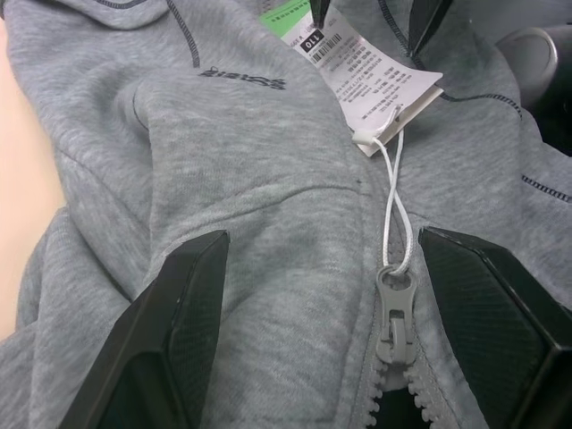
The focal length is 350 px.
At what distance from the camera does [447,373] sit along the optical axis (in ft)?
0.296

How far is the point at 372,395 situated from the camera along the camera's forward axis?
8.9cm

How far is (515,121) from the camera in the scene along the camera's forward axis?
0.445 feet

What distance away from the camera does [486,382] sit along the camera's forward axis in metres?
0.070

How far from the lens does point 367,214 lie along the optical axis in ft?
0.372

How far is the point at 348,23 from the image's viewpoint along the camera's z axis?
174 millimetres

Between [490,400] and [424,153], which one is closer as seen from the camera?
[490,400]

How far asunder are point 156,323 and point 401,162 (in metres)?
0.109

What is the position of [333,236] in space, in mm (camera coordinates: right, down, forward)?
(14, 6, 105)

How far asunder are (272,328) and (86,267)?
63 millimetres

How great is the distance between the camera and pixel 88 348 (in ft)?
0.284

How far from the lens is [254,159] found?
0.113m

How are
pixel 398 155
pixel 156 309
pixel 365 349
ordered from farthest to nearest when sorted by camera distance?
pixel 398 155 → pixel 365 349 → pixel 156 309

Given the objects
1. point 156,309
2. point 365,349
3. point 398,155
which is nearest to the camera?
point 156,309

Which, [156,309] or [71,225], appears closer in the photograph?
[156,309]

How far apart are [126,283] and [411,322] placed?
8.5cm

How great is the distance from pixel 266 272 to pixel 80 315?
52 mm

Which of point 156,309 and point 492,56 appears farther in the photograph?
point 492,56

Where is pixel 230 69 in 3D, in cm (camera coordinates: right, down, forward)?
(-2.6, -6.8, 16.3)

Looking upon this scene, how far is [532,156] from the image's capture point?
13.7 centimetres

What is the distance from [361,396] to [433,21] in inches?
5.40

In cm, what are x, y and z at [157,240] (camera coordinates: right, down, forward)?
(-3.9, 0.8, 10.7)
